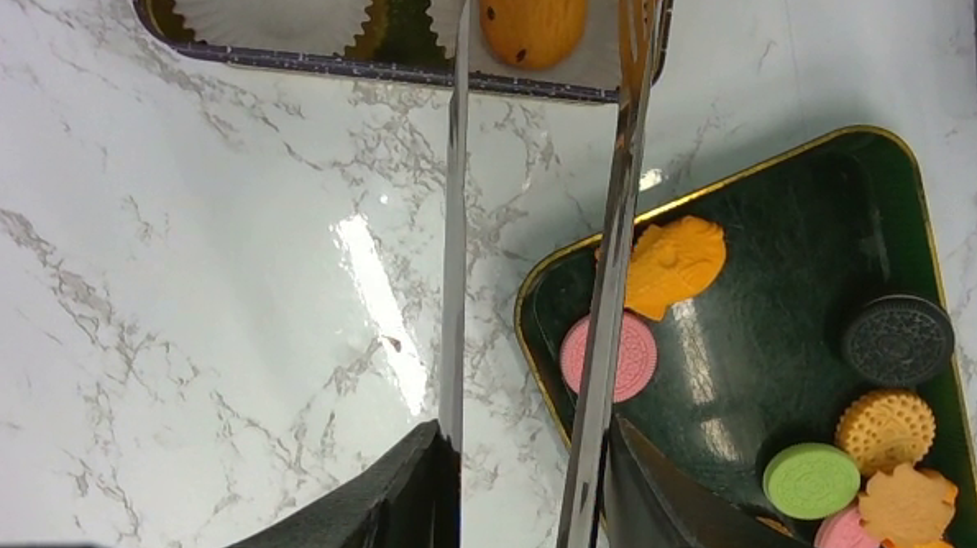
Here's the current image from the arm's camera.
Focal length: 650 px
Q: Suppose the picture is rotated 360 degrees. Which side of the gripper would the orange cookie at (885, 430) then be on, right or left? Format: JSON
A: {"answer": "right"}
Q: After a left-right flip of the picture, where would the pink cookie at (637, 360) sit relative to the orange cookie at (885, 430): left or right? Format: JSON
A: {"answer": "right"}
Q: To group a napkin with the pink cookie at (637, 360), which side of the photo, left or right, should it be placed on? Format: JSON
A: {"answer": "right"}
